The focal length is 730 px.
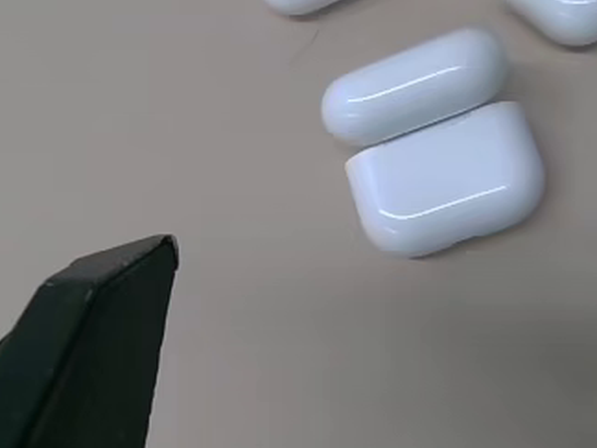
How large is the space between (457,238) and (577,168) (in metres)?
0.037

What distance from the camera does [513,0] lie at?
19.4cm

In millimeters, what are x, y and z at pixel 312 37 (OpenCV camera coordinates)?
(4, -57, 221)

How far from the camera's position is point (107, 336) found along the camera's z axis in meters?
0.074

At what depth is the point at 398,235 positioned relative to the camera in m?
0.184

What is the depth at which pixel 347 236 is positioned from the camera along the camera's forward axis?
0.202 meters

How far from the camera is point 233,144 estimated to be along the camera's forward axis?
0.222 meters

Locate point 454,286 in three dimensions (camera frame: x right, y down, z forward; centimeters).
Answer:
(4.1, 1.6, 18.9)

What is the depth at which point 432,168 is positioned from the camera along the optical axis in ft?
0.600

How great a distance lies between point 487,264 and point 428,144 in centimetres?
3.5

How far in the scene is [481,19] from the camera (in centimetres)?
20.6

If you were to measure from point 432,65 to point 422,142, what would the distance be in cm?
2.0

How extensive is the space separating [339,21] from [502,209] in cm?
8.0

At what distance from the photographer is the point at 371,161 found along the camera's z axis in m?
0.188

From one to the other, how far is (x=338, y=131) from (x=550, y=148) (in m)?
0.057

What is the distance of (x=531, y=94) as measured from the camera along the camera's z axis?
0.197m

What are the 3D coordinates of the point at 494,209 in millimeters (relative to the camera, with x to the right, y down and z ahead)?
(49, -4, 179)
